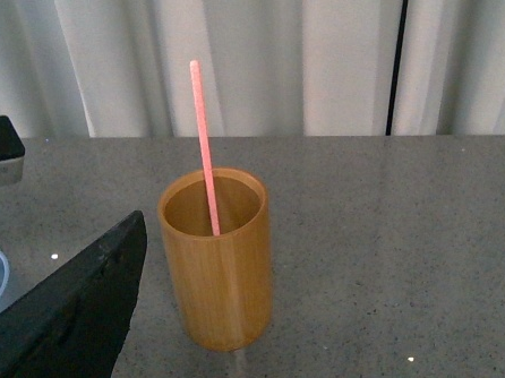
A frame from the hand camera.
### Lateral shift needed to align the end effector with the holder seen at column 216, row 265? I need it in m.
0.056 m left.

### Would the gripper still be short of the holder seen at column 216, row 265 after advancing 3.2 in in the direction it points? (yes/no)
Yes.

